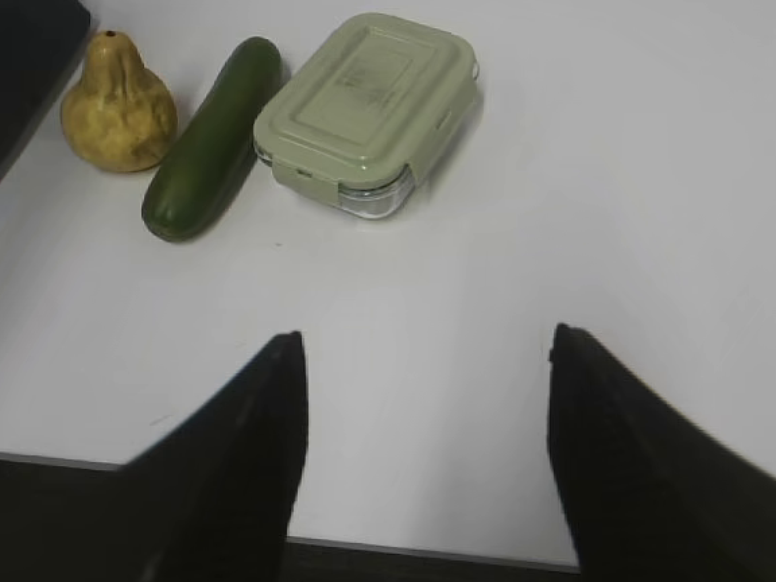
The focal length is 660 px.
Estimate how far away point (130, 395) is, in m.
0.362
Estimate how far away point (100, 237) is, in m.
0.425
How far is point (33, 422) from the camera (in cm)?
35.4
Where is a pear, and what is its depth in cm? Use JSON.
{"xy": [119, 108], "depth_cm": 41.2}
